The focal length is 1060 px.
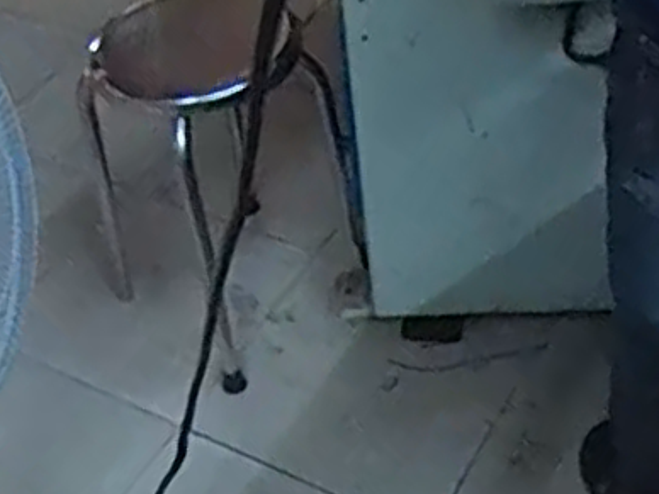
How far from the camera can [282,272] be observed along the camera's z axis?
70.30 inches

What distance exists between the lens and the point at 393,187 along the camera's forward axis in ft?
4.56

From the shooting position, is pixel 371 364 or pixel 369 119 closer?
pixel 369 119

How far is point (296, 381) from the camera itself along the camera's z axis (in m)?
1.61

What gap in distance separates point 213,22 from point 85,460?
2.215 feet

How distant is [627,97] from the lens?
83.7 cm

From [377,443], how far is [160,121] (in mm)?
571

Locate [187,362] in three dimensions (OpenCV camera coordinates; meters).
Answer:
(-0.225, 0.184, 1.682)

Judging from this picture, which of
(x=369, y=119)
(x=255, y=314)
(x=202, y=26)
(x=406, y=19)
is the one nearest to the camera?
(x=406, y=19)

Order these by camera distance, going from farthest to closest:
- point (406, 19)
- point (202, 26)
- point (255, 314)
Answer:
point (255, 314) → point (202, 26) → point (406, 19)

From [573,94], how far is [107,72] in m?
0.63

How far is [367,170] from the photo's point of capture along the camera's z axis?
1.37 metres

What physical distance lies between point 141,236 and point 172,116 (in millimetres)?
440

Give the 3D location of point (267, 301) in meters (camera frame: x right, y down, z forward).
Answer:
(-0.103, 0.091, 1.769)

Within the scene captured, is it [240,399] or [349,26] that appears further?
[240,399]

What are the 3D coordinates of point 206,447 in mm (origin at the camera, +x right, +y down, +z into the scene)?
(-181, 294, 1553)

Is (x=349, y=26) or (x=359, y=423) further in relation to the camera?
(x=359, y=423)

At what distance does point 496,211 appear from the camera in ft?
4.55

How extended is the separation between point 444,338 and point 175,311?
1.434 ft

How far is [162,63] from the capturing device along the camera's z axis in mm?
1500

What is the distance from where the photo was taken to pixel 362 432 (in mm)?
1567

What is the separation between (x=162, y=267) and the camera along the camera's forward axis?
173.5 centimetres

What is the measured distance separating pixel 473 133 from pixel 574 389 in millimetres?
445
